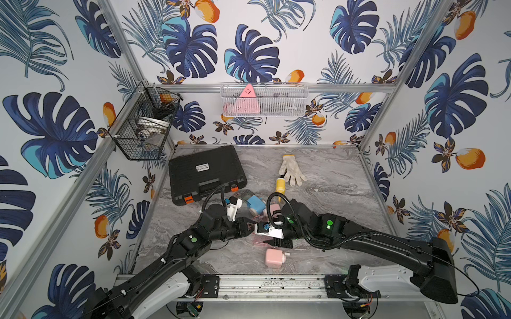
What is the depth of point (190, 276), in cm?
65.3
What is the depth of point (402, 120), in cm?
87.8
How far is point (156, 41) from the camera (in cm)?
81.1
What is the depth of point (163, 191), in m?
1.043
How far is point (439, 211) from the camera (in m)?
0.726
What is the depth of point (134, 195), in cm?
88.4
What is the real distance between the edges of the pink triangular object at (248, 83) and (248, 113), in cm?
13.2
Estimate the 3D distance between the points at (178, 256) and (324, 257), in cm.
59.5
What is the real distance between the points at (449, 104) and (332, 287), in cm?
78.2
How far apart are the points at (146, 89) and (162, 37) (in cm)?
24.4
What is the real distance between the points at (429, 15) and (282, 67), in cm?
56.8
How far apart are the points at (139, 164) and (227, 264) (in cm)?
62.4
